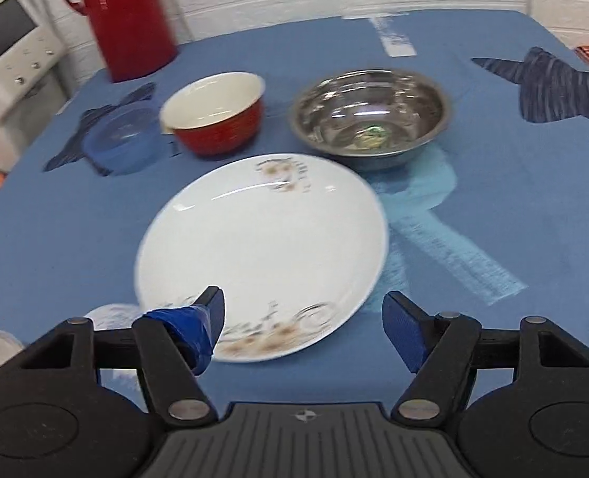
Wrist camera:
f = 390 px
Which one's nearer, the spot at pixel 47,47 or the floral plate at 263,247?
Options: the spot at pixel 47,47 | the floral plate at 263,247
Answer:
the floral plate at 263,247
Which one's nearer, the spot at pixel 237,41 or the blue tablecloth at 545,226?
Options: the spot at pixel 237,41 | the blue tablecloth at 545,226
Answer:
the blue tablecloth at 545,226
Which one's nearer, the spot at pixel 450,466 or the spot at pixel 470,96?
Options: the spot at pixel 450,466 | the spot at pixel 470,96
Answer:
the spot at pixel 450,466
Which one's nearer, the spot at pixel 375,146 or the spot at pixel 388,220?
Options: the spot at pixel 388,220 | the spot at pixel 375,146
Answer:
the spot at pixel 388,220
